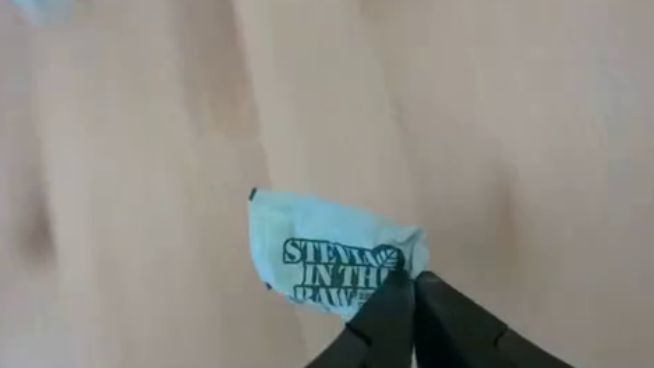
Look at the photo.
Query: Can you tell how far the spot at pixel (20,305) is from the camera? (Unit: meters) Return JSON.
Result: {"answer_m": 0.187}
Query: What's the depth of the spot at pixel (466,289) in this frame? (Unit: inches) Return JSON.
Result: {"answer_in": 5.2}
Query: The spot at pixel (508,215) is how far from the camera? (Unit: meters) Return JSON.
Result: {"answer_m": 0.131}
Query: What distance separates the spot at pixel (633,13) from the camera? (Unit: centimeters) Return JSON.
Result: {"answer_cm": 12.9}
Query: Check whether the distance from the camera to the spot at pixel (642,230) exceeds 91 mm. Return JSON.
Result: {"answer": true}
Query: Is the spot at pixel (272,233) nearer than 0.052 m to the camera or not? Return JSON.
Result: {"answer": false}
